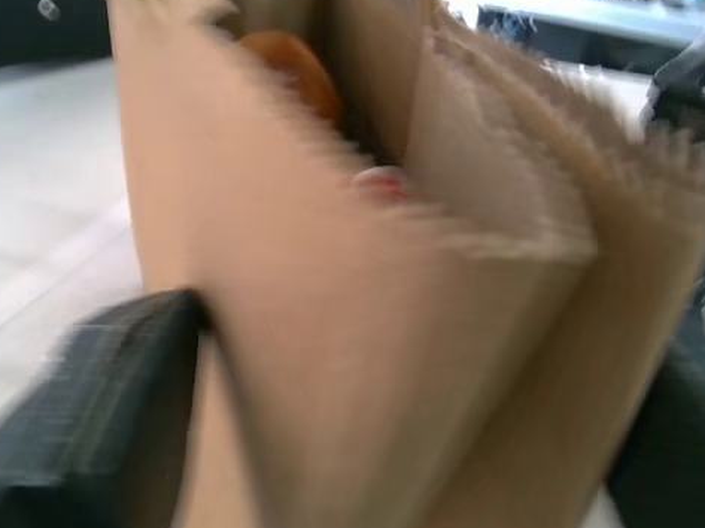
Which has the larger distance to the camera, the point at (294, 507) or the point at (696, 121)?
a. the point at (294, 507)
b. the point at (696, 121)
b.
whether the point at (656, 94) is farther from the viewer than the point at (184, 430)
a. Yes
b. No
a.
From this vantage point, how far off is the point at (184, 363)?
a. 4.6 cm
b. 24.0 cm
c. 13.8 cm
d. 7.9 cm
d.
What's the 3D distance the point at (656, 94) to the point at (294, 507)?
a. 5.9 cm
b. 13.0 cm
b.
